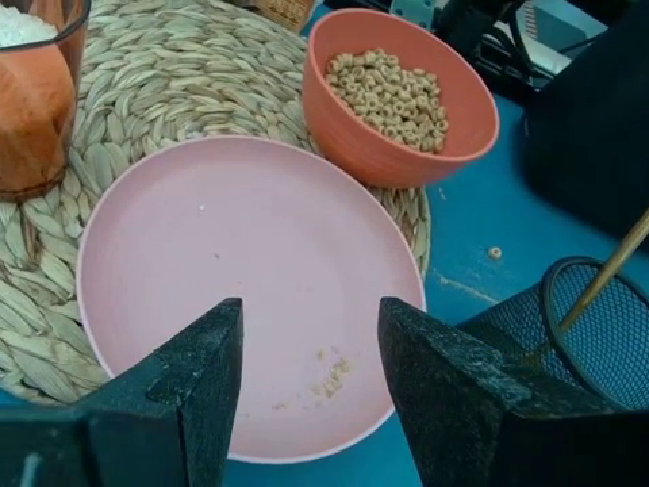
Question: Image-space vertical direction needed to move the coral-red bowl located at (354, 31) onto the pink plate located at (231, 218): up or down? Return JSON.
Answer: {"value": "down"}

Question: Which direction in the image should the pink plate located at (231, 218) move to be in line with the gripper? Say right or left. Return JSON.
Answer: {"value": "right"}

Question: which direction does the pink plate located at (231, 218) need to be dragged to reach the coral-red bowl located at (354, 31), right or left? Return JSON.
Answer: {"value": "right"}

